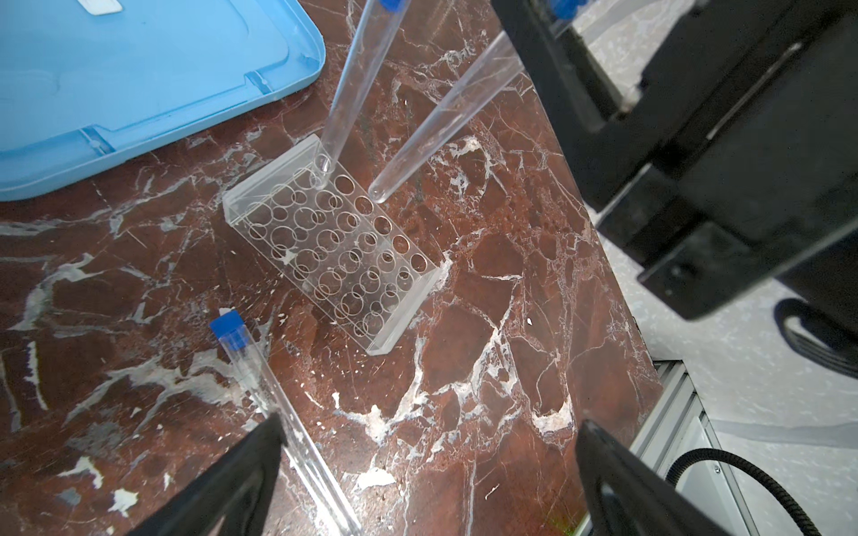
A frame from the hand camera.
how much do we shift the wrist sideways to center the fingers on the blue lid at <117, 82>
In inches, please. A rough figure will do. Left: 7 inches.
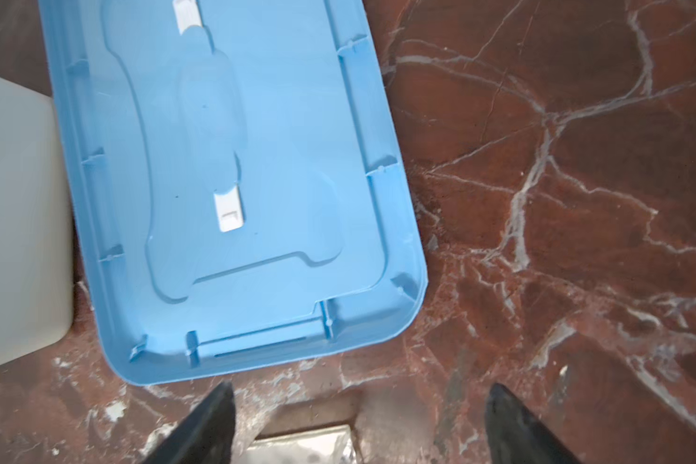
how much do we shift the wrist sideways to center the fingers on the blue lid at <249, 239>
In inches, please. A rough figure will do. Left: 3 inches.
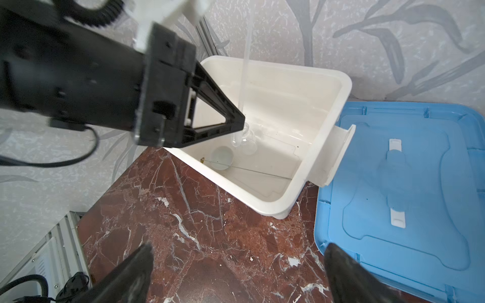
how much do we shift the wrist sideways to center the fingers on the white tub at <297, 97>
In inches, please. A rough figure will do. Right: 5 inches.
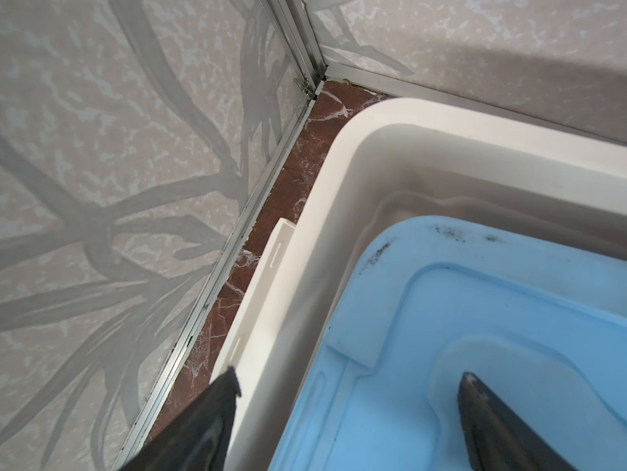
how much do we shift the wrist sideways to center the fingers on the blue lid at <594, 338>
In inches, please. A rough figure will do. Right: 4 inches.
